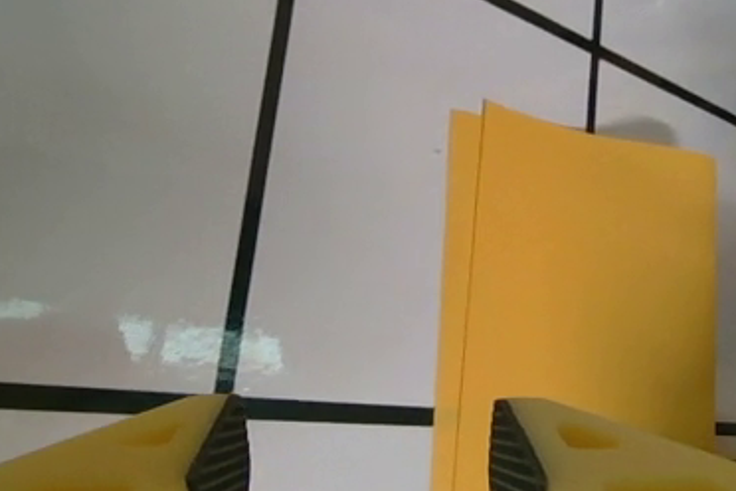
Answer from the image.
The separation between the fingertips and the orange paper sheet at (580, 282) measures 12.4 cm.
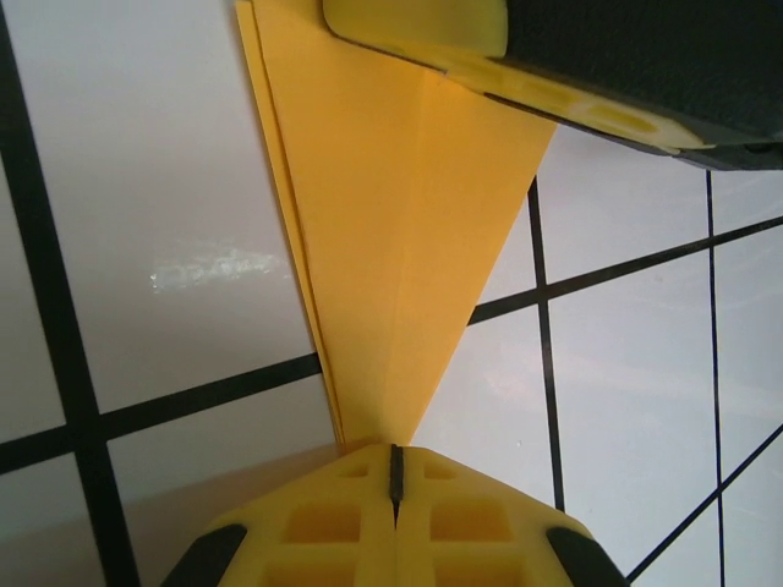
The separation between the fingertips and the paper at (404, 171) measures 5.9 cm.
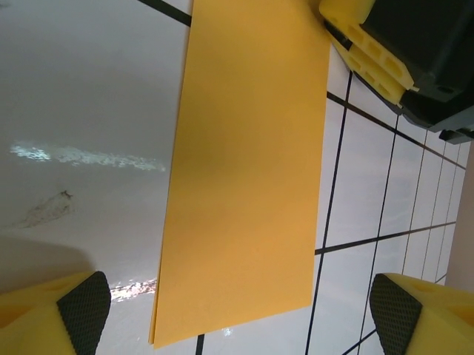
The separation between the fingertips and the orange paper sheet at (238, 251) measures 4.8 cm.
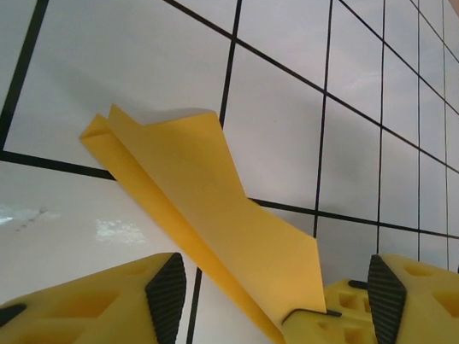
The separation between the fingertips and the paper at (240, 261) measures 6.3 cm.
